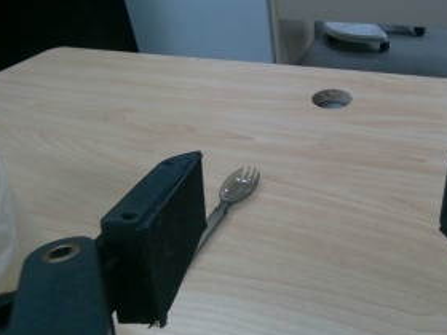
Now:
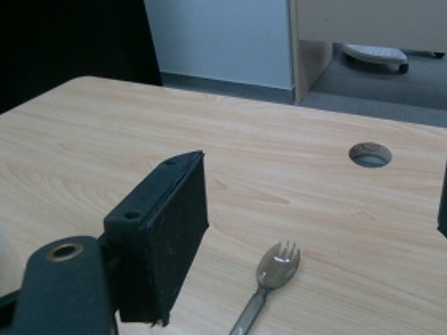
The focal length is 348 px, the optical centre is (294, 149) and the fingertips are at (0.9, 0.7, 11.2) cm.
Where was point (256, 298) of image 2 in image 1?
[217, 211]
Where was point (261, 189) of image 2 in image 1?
[227, 129]
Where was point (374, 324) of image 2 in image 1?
[323, 226]
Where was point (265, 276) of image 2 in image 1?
[227, 193]
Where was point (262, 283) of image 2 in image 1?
[224, 198]
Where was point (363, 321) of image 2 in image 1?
[313, 224]
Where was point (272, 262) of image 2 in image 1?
[234, 182]
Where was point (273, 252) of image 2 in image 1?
[236, 176]
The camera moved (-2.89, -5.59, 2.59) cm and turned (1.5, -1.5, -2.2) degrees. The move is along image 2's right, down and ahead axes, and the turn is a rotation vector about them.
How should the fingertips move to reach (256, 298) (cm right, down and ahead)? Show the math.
Match in image 1: (217, 211)
Lens distortion: small
Corrected for the turn = (217, 211) rotated by (-1.5, 1.5, 2.2) degrees = (224, 217)
Shift in y = 217 − 298 = -81 px
Pixels from centre = 217 − 149 = 68 px
Depth = (focal length × move down − pixels from centre × move ahead) / shift = (348 × (-5.59) − 68 × 2.59) / (-81) = (-1945.32 − 176.12) / (-81) = -2121.44 / (-81) = 26.2 cm
Right of the camera = (x − centre x) × depth / focal length = (256 − 294) × 26.2 / 348 = -2.9 cm
Down from the camera = (y − centre y) × depth / focal length = (298 − 149) × 26.2 / 348 = 11.2 cm
From the fingertips = (right, down, depth) − fingertips = (-2.9, 11.2, 26.2) − (0.9, 0.7, 11.2) = (-3.8, 10.5, 15.0) cm
Is that point where the fingertips would close? no
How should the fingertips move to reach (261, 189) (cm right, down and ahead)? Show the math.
Match in image 1: (227, 129)
Lens distortion: small
Corrected for the turn = (227, 129) rotated by (-1.5, 1.5, 2.2) degrees = (237, 136)
Shift in y = 136 − 189 = -53 px
Pixels from centre = 136 − 149 = -13 px
Depth = (focal length × move down − pixels from centre × move ahead) / shift = (348 × (-5.59) − (-13) × 2.59) / (-53) = (-1945.32 − (-33.67)) / (-53) = -1911.65 / (-53) = 36.1 cm
Right of the camera = (x − centre x) × depth / focal length = (261 − 294) × 36.1 / 348 = -3.4 cm
Down from the camera = (y − centre y) × depth / focal length = (189 − 149) × 36.1 / 348 = 4.1 cm
From the fingertips = (right, down, depth) − fingertips = (-3.4, 4.1, 36.1) − (0.9, 0.7, 11.2) = (-4.3, 3.4, 24.9) cm
Is that point where the fingertips would close? no
